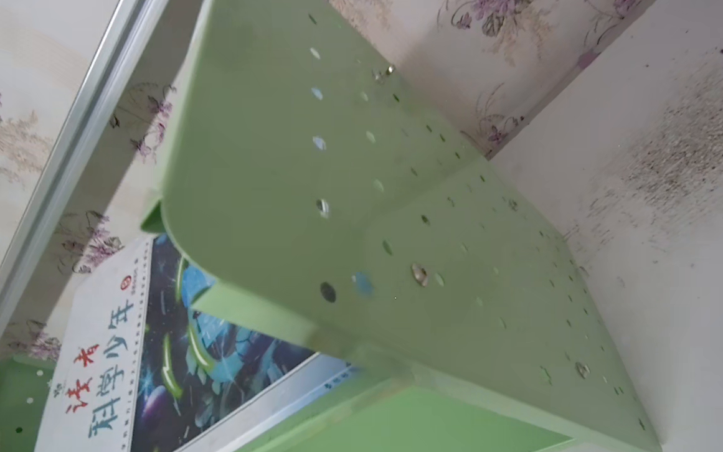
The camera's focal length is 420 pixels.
[request] Find the depth of the spot at pixel (456, 16). [mm] Return JSON.
[reply] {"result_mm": 475}
[request] What's the depth of the spot at pixel (425, 259) in this frame (mm)? Return JSON.
[reply] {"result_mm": 165}
[request] How long would a straight line from the spot at pixel (405, 381) to the spot at pixel (236, 290) be (mm)? Return JSON.
[reply] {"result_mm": 67}
[request] Find the depth of the spot at pixel (144, 200). [mm] Return JSON.
[reply] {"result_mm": 552}
[request] When you look at this photo, can you tell me which of the two, the spot at pixel (640, 315) or the spot at pixel (405, 381), is positioned farther away from the camera that took it? Return JSON.
[reply] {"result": "spot at pixel (640, 315)"}
